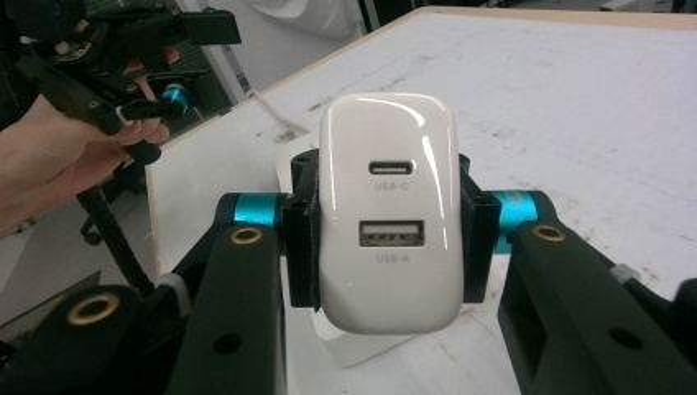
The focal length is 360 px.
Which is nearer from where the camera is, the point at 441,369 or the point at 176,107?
the point at 441,369

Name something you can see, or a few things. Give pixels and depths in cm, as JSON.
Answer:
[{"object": "white USB charger", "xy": [387, 208], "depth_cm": 8.7}]

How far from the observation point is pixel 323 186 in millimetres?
92

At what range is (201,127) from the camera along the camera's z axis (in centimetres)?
54.5

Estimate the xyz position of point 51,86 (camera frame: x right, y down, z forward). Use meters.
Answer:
(-0.180, -0.067, 0.215)

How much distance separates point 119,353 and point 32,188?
29.2 centimetres

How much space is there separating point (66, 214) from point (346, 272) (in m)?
2.731

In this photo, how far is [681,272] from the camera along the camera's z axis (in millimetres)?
171

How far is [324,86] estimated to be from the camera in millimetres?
506

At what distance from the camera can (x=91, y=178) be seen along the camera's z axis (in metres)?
0.295

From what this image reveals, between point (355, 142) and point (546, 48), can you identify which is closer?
point (355, 142)

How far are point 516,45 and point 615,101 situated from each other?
162mm

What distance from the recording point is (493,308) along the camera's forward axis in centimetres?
18.7

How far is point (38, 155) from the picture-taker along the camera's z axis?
24.0 cm

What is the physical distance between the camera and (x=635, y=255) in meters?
0.184

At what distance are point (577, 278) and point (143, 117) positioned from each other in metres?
0.246

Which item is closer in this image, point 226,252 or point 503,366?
point 226,252

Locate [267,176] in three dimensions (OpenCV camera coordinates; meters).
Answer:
(-0.083, -0.020, 0.368)
